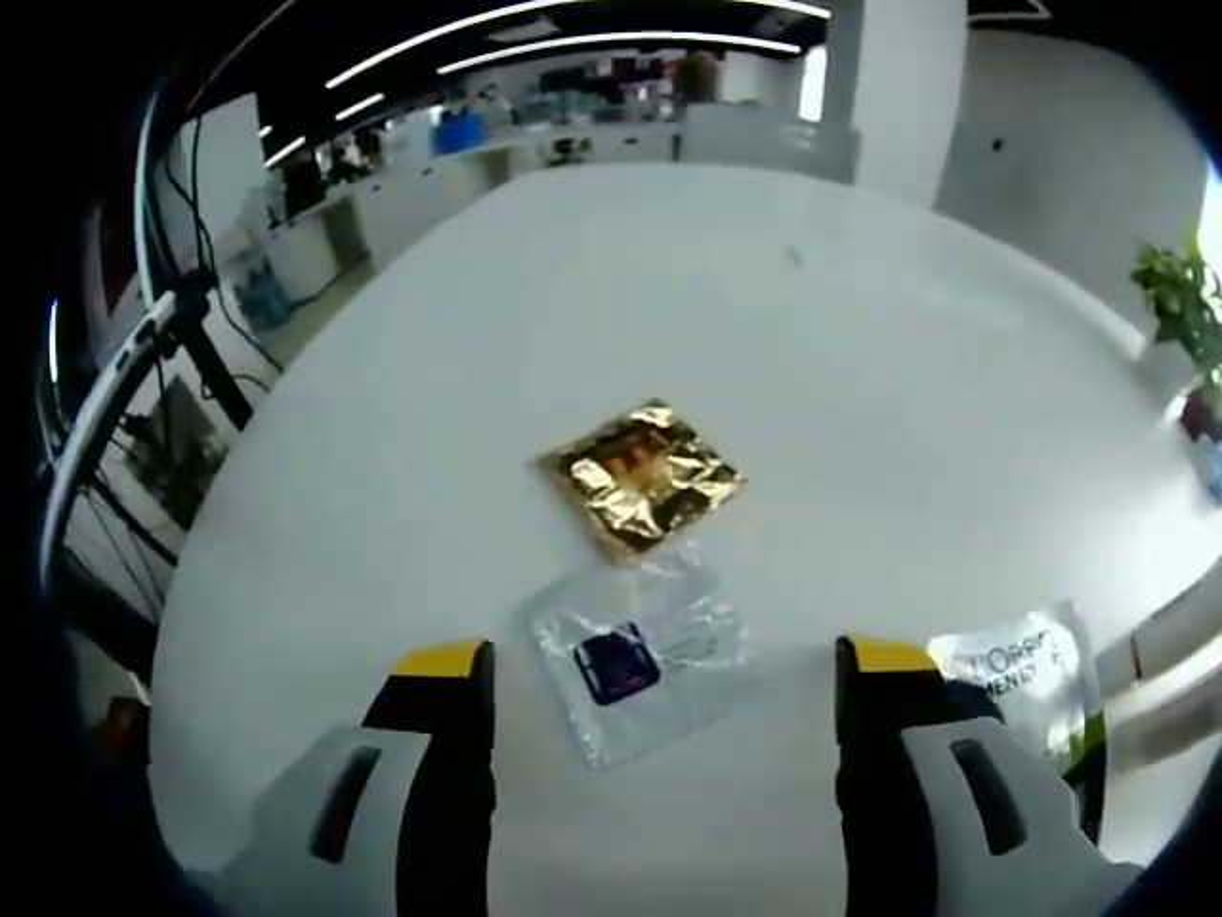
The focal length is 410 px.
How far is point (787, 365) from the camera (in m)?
0.21
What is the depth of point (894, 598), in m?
0.13
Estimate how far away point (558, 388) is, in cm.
20.1
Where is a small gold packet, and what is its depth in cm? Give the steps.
Location: (642, 472)
Edges: (586, 509), (700, 439)
Apparent size = sqrt((700 - 586)^2 + (509 - 439)^2) = 134 px
Actual size: about 5.8 cm
Distance = focal length * actual size / apparent size = 410 * 5.8 / 134 = 17.7 cm
